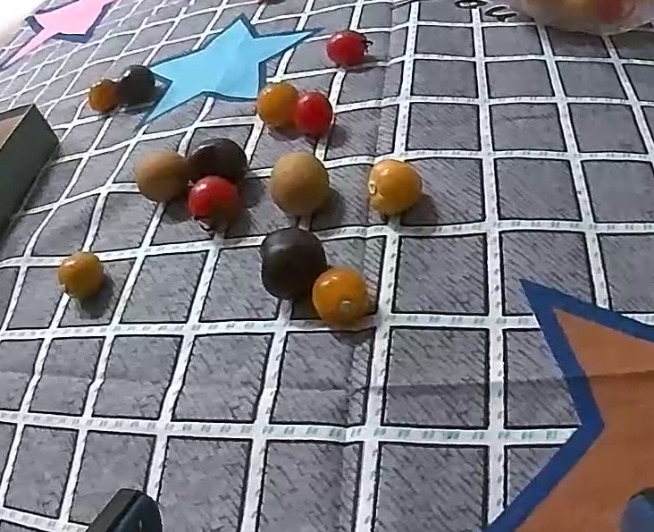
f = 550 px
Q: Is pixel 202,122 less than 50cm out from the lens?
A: yes
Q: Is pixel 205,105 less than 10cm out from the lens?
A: no
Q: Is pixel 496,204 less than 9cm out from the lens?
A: no
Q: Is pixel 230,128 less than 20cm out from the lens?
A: no
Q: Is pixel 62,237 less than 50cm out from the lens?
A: yes
